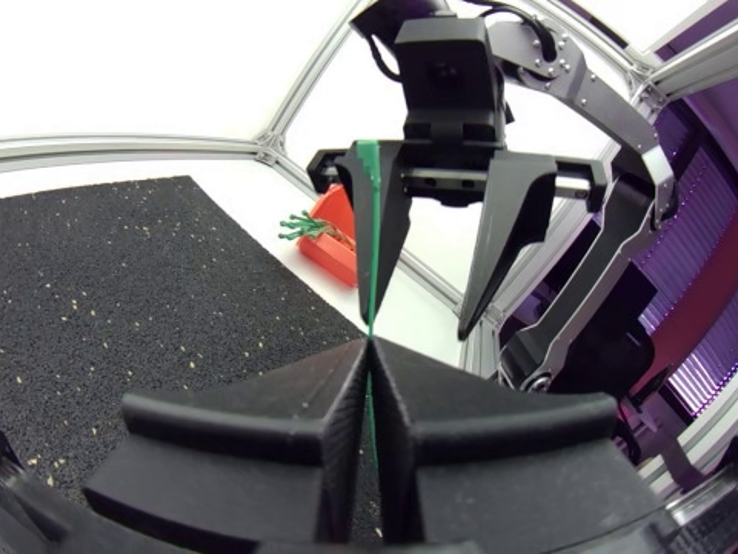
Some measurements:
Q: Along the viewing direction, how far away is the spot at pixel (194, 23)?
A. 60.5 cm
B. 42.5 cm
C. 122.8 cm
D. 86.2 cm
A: B
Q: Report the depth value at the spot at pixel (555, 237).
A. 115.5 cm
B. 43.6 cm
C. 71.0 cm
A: C
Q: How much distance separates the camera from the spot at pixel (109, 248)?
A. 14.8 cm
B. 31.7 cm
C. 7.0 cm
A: B
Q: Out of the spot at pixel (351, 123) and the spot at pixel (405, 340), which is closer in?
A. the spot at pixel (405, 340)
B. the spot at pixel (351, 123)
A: A
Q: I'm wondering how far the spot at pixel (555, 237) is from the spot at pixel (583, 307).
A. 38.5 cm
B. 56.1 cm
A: A
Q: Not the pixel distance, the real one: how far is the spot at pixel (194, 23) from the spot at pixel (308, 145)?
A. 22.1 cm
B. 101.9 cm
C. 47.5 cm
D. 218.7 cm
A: C
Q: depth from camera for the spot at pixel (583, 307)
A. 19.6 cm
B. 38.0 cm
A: B
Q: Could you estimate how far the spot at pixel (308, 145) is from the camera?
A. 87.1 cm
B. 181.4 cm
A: A
